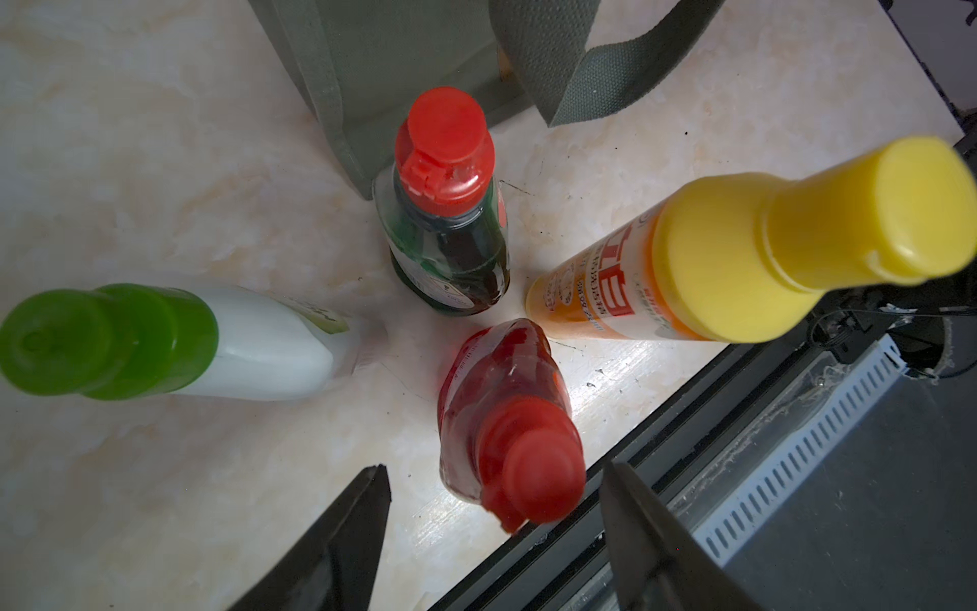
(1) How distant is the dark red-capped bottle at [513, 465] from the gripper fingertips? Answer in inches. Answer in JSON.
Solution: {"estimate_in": 0.6}
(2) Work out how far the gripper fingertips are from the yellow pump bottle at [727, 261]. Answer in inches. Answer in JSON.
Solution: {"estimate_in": 3.5}
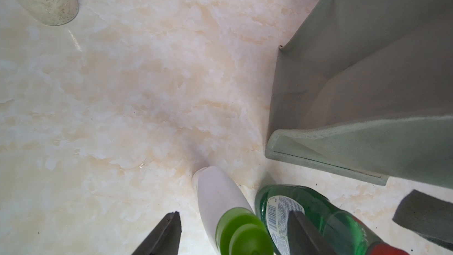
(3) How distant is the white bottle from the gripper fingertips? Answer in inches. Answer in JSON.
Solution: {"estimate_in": 0.2}
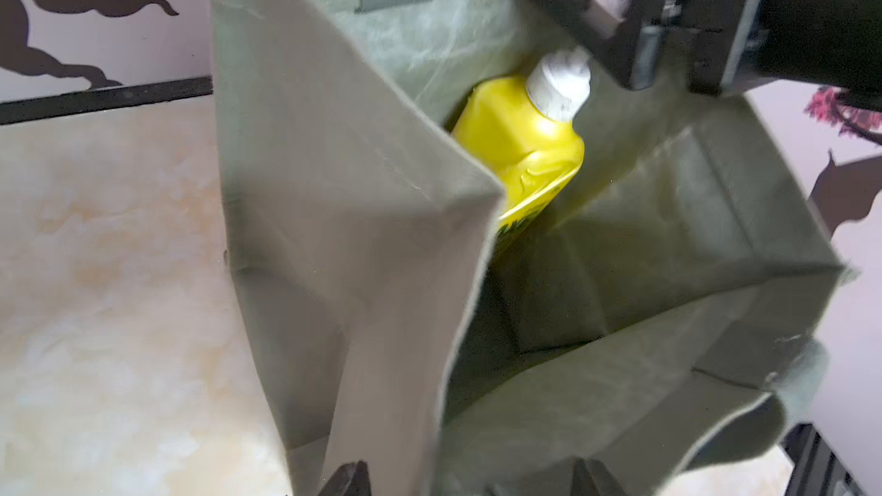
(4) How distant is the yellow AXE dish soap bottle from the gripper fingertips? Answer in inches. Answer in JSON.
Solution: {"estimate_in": 7.0}
